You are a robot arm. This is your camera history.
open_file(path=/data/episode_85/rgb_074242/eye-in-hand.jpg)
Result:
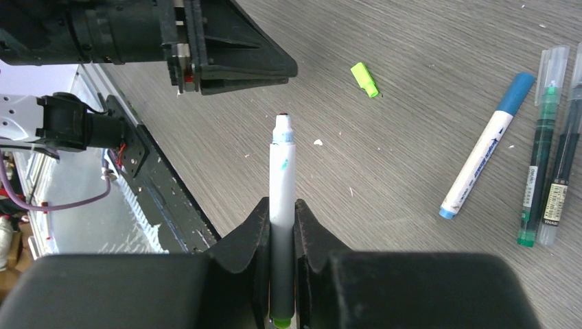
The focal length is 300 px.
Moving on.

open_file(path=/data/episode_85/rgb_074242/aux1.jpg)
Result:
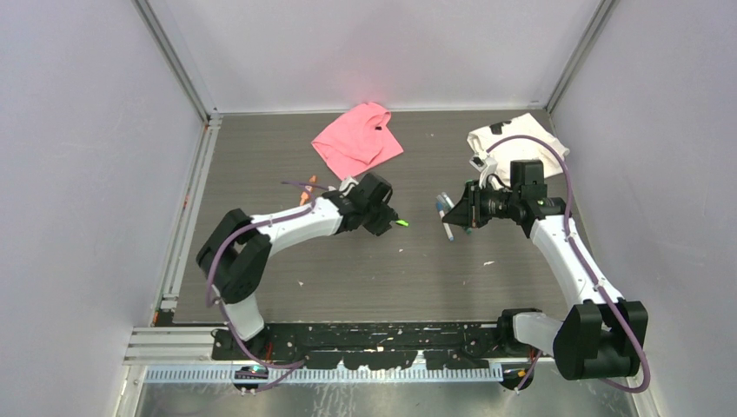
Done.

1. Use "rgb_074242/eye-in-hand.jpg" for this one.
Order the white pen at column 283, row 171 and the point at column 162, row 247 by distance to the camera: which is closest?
The white pen at column 283, row 171
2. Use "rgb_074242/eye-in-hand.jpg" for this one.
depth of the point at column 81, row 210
68.7 centimeters
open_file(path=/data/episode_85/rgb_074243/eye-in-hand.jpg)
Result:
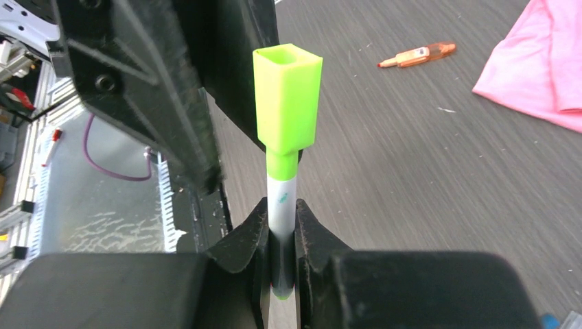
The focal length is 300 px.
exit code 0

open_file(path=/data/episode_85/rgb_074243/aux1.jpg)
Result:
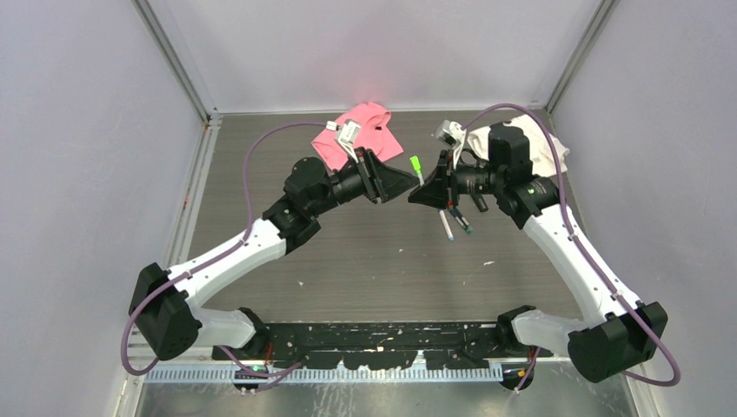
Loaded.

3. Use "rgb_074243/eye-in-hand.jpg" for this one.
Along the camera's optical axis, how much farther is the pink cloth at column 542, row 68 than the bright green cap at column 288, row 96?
32.1 centimeters
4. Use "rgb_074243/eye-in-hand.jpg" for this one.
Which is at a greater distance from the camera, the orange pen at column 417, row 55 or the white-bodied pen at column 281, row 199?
The orange pen
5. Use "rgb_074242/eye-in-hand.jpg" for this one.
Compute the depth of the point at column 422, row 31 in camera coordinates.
26.7 centimeters
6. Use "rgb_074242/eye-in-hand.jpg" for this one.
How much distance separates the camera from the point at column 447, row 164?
25.1 centimeters
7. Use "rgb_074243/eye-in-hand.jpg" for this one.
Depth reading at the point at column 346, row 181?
44.5 centimeters
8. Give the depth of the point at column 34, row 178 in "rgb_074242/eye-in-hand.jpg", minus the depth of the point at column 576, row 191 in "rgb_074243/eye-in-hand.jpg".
57.6 centimeters
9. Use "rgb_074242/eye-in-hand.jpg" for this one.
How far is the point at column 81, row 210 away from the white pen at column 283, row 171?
76.1 centimeters
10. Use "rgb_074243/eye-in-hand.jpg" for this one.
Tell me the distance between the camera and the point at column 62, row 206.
67.9 centimeters
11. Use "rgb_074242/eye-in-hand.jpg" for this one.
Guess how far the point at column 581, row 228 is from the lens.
20.2 centimeters
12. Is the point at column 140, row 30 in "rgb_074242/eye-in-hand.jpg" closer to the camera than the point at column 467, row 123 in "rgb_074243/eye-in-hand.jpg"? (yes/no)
Yes
